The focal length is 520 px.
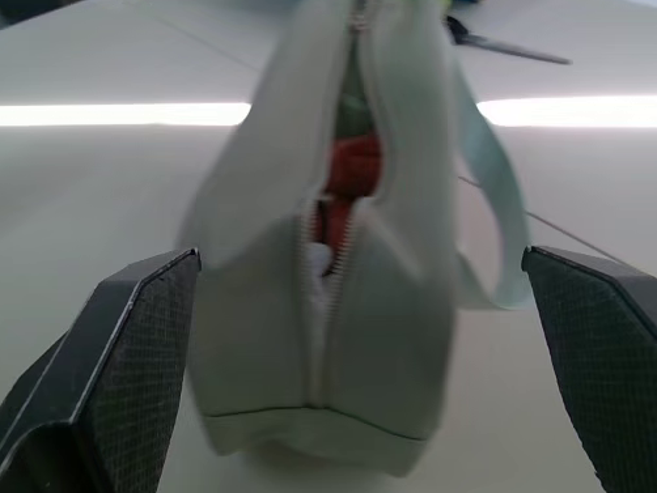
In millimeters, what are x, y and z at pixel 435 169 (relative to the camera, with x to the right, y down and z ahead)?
(32, -23, 154)

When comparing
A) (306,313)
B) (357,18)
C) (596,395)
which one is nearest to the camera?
(596,395)

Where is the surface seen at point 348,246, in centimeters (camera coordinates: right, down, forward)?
(0.5, 0.0, 13.3)

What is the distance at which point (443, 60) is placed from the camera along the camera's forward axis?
18.8 cm

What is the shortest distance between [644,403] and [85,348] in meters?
0.072

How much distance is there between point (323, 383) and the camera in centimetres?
13.9

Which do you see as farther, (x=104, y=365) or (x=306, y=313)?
(x=306, y=313)

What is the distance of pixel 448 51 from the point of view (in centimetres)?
19.6

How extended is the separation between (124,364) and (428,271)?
8.5 cm

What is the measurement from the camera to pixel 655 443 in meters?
0.066

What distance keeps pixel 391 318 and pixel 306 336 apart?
0.88 inches

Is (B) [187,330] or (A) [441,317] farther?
(A) [441,317]

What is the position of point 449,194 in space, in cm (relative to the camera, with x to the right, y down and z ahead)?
(3.5, -1.5, 14.9)

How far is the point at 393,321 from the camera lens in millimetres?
133

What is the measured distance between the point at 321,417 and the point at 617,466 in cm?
8.7

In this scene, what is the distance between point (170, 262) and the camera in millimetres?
88

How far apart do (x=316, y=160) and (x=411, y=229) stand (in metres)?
0.037

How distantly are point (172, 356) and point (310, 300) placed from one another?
0.173 feet

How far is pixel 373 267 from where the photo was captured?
0.429 ft

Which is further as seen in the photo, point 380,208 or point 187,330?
point 380,208

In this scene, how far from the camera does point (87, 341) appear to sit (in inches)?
2.52

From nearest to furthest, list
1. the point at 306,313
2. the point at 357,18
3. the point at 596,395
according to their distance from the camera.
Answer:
the point at 596,395
the point at 306,313
the point at 357,18

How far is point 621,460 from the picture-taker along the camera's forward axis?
73 mm
